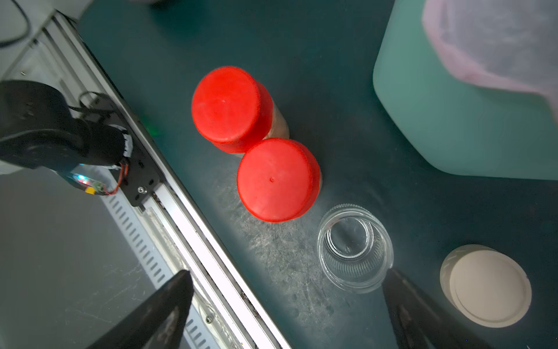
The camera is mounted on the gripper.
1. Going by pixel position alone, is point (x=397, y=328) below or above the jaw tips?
Point (x=397, y=328) appears below the jaw tips in the image.
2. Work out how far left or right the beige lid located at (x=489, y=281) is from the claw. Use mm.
I'd say 229 millimeters right.
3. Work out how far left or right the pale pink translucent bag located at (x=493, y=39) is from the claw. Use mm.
I'd say 82 millimeters right.
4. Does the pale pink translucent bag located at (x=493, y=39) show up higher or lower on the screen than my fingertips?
In the picture, the pale pink translucent bag located at (x=493, y=39) appears higher than the fingertips.
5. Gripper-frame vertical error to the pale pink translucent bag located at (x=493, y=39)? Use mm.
The gripper should go 97 millimeters up.
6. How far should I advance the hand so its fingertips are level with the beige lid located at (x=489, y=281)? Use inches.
Still 3 inches.
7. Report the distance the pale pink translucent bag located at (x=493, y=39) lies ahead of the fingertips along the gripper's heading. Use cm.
3 centimeters along the approach axis.
